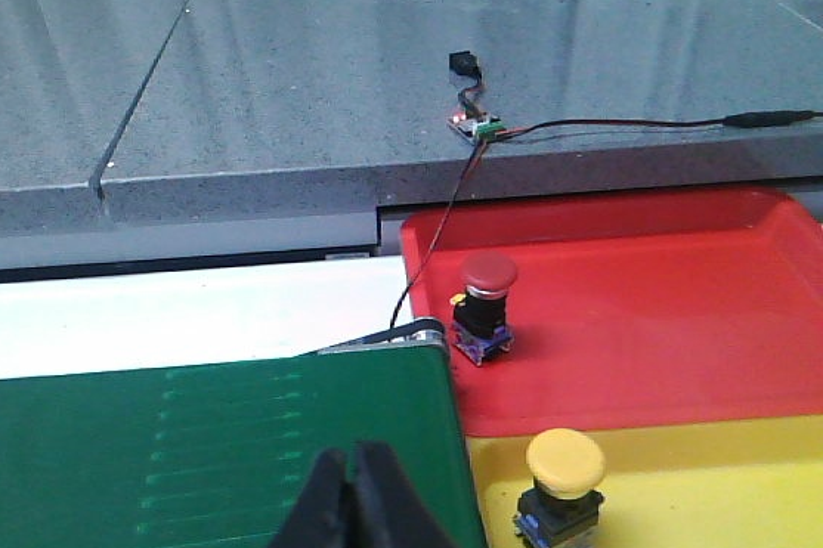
Give your best guess for how wide the yellow button is. Give it in centimeters. Format: JSON
Answer:
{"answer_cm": 3.6}
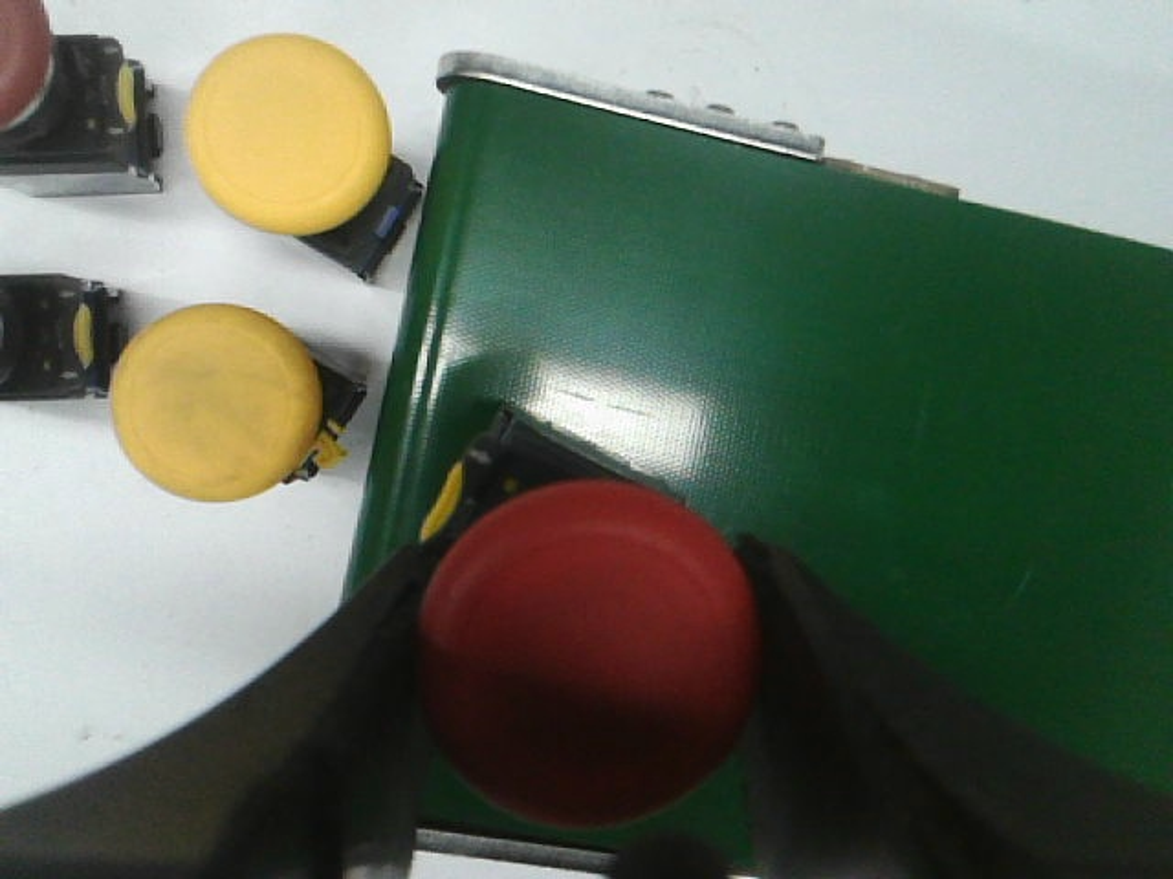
Give your best guess for how wide the red button seen at (x=589, y=618) is. Give it in centimeters. Format: JSON
Answer:
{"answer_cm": 3.6}
